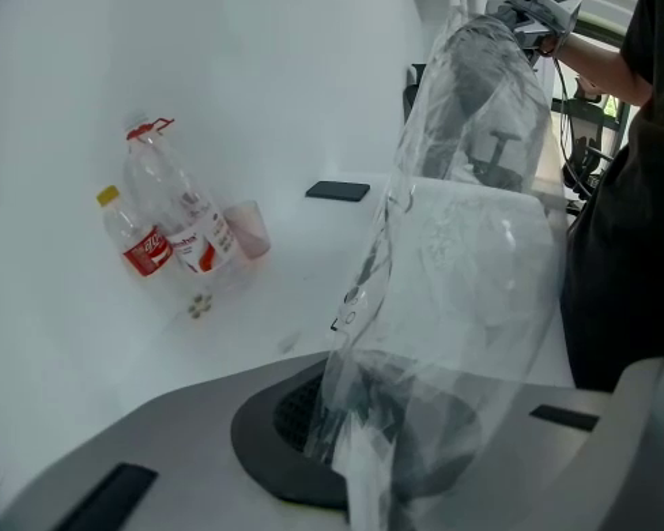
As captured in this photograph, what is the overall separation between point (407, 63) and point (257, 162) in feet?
4.413

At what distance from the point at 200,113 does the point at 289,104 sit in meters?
0.224

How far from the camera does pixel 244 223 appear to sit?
373mm

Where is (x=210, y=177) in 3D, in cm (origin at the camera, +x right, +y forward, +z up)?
(-21.7, 31.8, 15.0)

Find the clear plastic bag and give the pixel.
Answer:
(456,309)

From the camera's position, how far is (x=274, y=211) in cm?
48.0

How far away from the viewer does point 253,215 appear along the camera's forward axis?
15.08 inches

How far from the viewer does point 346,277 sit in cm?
33.5

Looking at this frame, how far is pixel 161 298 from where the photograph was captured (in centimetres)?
28.7

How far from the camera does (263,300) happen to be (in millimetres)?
339

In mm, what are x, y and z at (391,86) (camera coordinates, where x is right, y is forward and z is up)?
(291, 804, 913)

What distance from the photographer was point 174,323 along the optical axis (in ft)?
1.086

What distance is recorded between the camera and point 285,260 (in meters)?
0.394

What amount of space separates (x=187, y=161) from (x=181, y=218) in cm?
9.7

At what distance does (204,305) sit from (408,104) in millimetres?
1447

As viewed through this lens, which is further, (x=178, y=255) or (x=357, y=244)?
(x=357, y=244)

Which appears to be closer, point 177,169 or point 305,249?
point 177,169

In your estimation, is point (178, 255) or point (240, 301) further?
point (240, 301)
